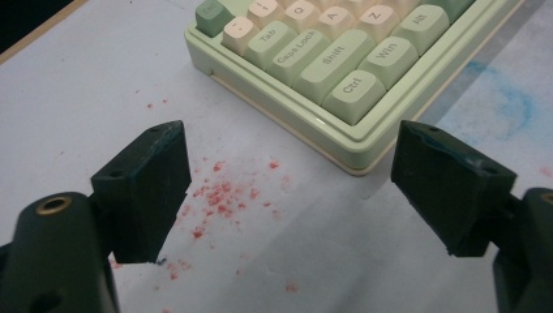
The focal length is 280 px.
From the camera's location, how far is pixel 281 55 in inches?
5.45

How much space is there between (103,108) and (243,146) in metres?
0.128

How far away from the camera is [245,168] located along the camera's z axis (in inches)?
5.86

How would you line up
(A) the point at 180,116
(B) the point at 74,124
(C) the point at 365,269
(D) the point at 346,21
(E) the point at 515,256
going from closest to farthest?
(E) the point at 515,256, (C) the point at 365,269, (D) the point at 346,21, (A) the point at 180,116, (B) the point at 74,124

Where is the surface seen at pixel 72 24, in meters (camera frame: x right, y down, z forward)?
(-0.221, -0.144, 0.304)

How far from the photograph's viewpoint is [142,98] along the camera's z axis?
204mm

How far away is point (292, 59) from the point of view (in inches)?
5.30

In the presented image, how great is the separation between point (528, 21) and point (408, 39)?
7.3 cm

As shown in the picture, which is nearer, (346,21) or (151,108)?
(346,21)

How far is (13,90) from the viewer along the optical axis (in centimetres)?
26.6

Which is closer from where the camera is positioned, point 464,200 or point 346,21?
point 464,200

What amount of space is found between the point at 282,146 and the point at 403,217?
0.219ft

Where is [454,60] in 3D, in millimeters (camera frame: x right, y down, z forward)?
(81, -43, 126)

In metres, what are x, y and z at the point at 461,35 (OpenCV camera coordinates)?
(0.083, -0.054, 0.126)

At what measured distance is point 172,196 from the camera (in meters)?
0.092

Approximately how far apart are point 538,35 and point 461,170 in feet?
0.395

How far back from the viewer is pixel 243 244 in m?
0.129

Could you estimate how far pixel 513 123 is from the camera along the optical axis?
0.398ft

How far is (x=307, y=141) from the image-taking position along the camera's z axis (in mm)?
143

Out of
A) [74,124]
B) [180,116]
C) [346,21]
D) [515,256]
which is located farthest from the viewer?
[74,124]

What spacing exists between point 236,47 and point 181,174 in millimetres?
84

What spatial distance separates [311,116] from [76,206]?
0.302ft

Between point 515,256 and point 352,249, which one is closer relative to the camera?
point 515,256
